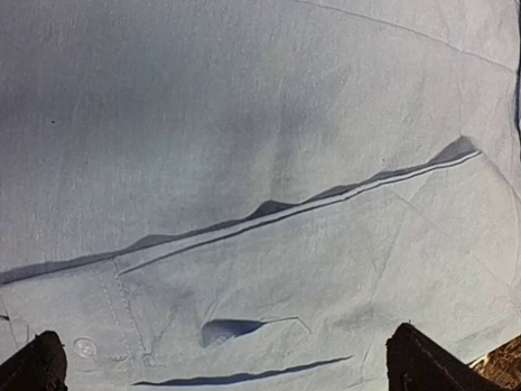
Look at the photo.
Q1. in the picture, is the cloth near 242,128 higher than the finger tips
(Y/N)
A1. Y.

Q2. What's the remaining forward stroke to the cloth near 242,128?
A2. Estimated 11.8 cm.

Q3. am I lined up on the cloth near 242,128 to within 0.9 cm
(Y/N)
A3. N

